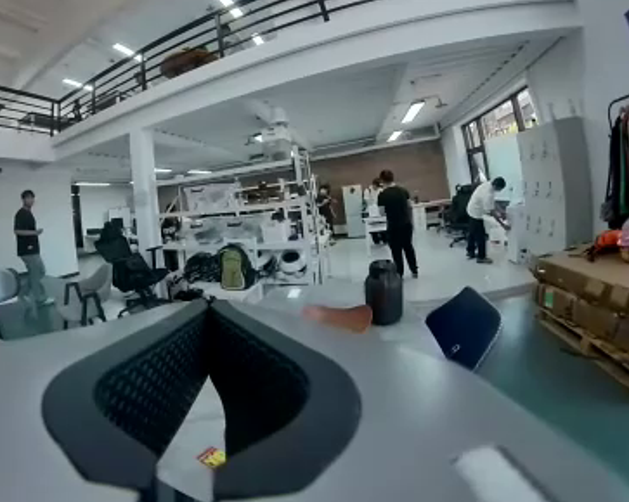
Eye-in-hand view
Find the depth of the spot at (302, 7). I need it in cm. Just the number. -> 209.9
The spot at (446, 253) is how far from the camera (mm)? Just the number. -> 4960
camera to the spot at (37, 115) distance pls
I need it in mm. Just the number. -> 2528
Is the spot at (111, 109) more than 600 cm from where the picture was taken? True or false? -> false
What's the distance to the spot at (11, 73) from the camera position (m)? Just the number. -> 2.657
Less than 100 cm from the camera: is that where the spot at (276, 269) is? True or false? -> false
